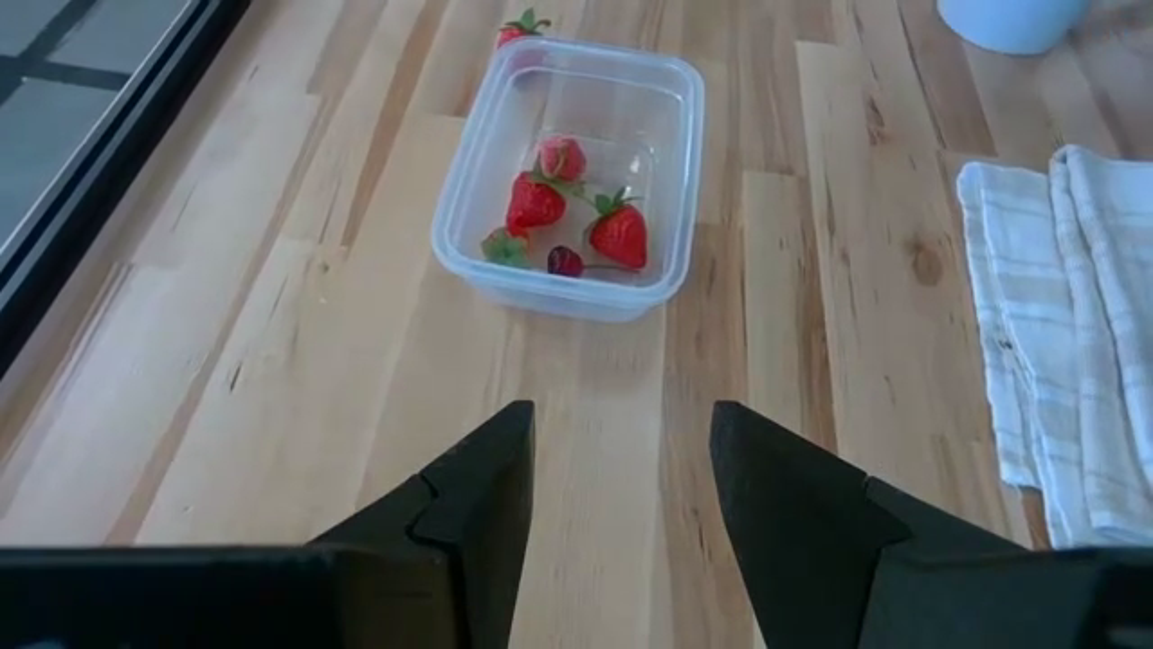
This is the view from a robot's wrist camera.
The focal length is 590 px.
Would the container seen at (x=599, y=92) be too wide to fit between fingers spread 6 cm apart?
Yes
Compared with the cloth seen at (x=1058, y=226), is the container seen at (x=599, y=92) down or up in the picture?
up
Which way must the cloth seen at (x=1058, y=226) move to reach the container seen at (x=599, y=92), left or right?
left
